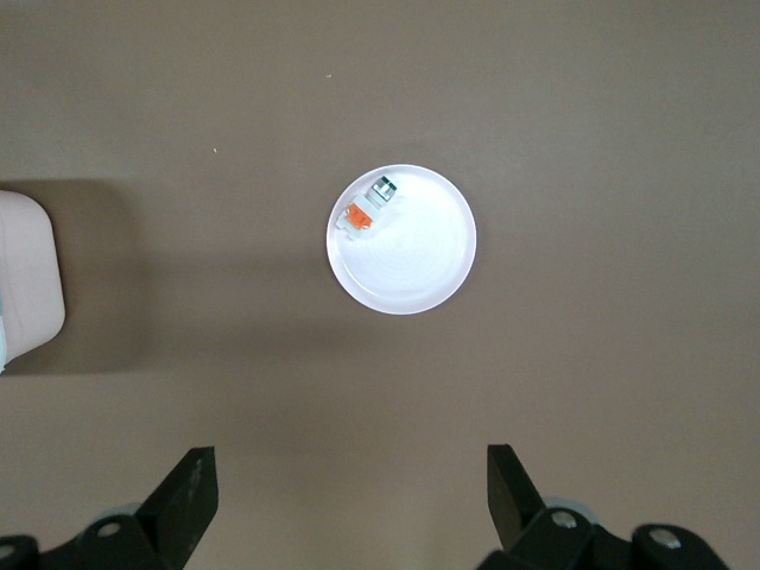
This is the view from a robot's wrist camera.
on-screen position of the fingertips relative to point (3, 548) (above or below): above
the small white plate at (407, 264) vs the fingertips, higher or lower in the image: higher
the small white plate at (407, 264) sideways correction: right: 1.8 in
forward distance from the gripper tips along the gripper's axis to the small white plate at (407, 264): 16.8 in
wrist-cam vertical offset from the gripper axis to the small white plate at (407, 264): up: 1.6 in
